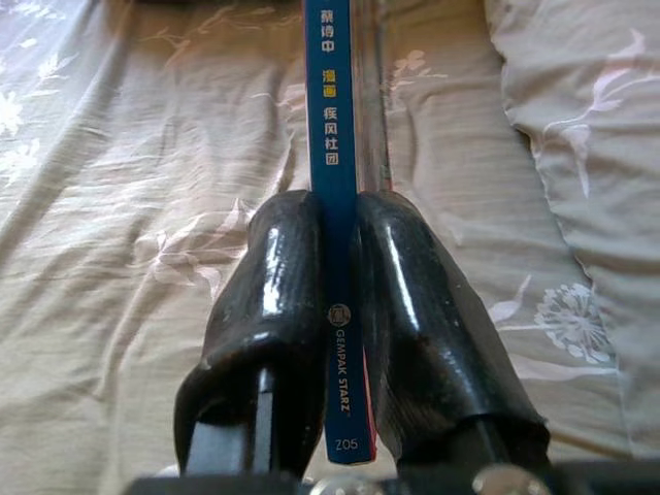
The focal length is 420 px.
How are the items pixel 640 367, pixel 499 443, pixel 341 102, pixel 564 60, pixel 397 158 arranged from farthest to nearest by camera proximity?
pixel 397 158 > pixel 564 60 > pixel 640 367 > pixel 341 102 > pixel 499 443

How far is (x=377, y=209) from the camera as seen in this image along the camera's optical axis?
0.08 m

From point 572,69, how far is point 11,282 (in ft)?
1.76

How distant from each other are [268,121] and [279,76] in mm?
79

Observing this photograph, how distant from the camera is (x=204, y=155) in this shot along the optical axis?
0.45 metres

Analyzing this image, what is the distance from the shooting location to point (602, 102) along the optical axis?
0.31 m

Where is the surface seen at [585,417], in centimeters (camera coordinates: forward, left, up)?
(26.7, -16.9, -11.3)

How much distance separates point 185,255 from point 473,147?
0.30 m

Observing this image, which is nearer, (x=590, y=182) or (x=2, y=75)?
(x=590, y=182)

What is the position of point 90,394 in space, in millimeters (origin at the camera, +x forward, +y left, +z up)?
(325, 188, -119)

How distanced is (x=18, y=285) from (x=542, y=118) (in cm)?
50.1

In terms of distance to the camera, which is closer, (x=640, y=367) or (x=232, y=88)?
(x=640, y=367)

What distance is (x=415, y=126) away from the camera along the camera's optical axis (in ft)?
1.46

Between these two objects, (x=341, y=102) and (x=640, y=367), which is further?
(x=640, y=367)

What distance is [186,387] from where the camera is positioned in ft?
0.23

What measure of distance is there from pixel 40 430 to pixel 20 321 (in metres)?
0.10

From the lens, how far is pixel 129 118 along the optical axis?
498mm

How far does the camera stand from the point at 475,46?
1.606 ft

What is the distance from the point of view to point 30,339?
353 mm

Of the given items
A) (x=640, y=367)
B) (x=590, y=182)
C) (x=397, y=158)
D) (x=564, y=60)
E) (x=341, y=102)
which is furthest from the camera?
(x=397, y=158)

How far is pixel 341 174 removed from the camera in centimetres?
9.0

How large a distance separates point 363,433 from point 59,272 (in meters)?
0.39

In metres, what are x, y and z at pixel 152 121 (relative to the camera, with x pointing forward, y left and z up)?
(0.491, 0.210, 0.148)
